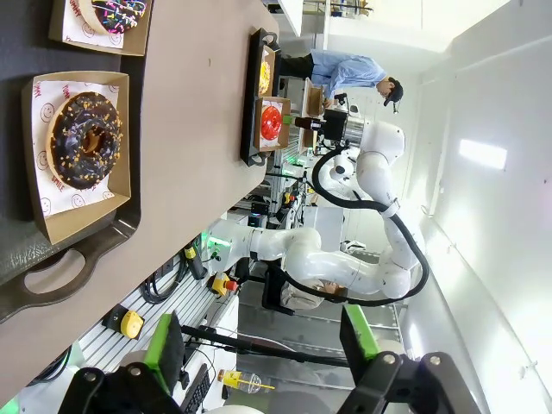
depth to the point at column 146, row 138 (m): 0.41
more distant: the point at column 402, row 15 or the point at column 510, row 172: point at column 402, row 15
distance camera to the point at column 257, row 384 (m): 1.28
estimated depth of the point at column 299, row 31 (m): 1.45
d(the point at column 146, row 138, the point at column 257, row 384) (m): 1.24
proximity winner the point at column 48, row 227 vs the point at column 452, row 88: point at column 48, row 227
